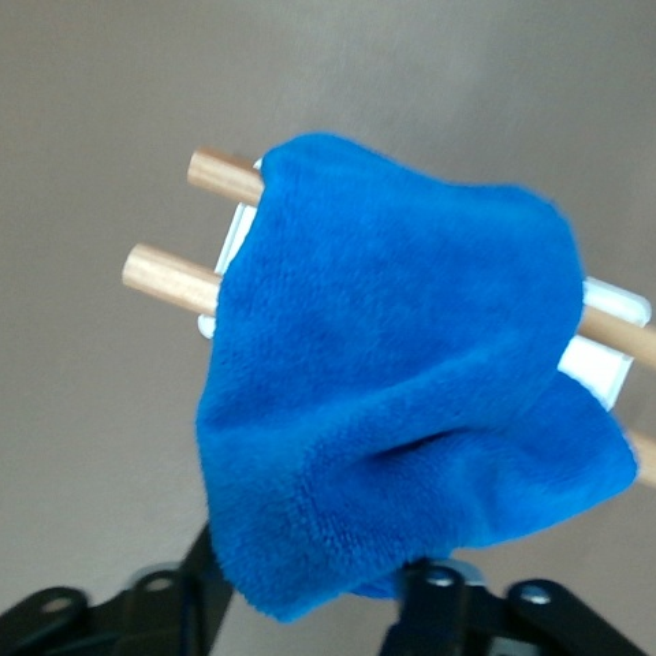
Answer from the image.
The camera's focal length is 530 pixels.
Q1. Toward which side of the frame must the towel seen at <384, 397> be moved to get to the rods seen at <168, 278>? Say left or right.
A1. left

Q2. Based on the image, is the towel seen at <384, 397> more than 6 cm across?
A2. yes

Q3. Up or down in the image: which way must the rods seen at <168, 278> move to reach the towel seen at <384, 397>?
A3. down

